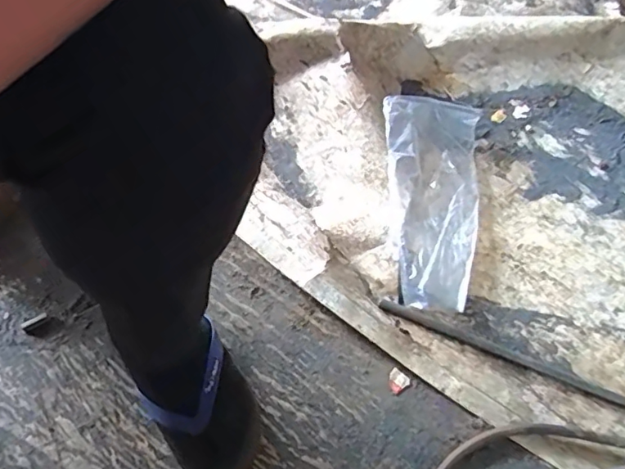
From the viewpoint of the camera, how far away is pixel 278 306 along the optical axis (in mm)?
645

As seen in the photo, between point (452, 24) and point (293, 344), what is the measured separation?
55.3 cm

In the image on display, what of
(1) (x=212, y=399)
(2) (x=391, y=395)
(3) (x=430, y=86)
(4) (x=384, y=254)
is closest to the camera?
(1) (x=212, y=399)

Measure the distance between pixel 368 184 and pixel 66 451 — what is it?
1.582ft

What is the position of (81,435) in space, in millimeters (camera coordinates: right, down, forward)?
(-255, 222, 563)

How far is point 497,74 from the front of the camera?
0.806 metres

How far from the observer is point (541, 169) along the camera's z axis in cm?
75.6

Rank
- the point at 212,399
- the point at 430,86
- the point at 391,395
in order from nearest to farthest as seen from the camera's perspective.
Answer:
1. the point at 212,399
2. the point at 391,395
3. the point at 430,86

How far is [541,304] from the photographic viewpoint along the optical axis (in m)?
0.667

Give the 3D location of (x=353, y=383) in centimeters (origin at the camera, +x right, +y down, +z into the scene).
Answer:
(4.8, 17.3, 61.3)

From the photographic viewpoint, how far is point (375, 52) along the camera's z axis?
29.84 inches

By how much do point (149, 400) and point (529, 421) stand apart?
1.384 feet

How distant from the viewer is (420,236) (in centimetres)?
67.3

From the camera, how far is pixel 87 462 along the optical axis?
1.814 feet

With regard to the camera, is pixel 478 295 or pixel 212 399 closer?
pixel 212 399

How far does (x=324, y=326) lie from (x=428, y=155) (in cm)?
28.7

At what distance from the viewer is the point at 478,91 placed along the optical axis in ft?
2.641

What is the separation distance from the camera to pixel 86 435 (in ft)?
1.848

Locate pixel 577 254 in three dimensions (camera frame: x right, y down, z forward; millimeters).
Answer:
(338, 25, 692)

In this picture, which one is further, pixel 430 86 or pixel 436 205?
pixel 430 86

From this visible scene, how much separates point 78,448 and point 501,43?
78.6cm

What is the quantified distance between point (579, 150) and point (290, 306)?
0.468 meters

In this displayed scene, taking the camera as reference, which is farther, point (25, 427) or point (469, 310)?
point (469, 310)
